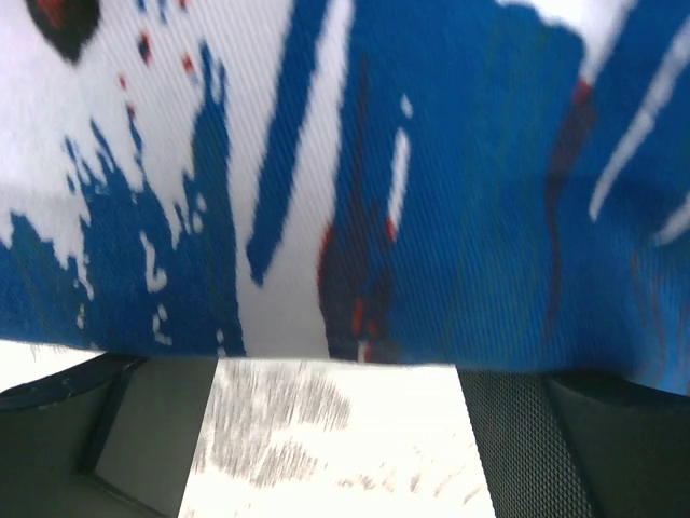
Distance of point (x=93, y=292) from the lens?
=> 0.104 meters
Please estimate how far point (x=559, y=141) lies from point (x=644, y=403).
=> 0.054 meters
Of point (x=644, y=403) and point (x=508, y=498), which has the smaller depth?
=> point (x=644, y=403)
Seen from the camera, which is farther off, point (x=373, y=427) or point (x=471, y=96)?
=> point (x=373, y=427)
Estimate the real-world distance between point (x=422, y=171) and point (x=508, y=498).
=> 0.078 meters
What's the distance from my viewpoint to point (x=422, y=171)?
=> 0.090 meters
